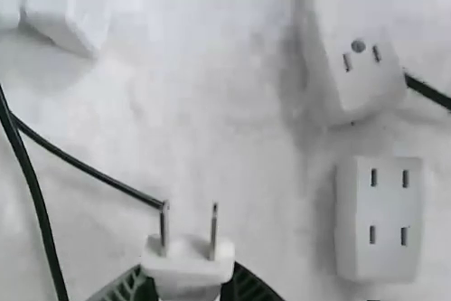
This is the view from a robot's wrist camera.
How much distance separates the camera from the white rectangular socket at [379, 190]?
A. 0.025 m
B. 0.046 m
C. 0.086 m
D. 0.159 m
D
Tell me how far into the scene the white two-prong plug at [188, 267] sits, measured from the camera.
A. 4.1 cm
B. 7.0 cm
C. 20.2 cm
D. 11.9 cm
D
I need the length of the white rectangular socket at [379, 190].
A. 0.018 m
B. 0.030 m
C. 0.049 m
C
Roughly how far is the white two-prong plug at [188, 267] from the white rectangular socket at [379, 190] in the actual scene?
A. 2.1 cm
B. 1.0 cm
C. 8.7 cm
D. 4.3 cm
C
